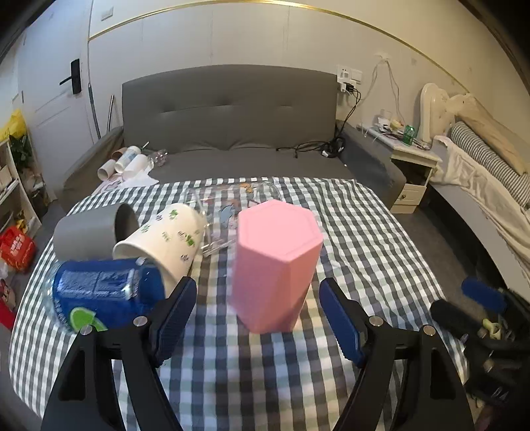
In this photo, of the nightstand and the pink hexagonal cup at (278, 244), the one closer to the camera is the pink hexagonal cup.
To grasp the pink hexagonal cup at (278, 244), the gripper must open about 2 inches.
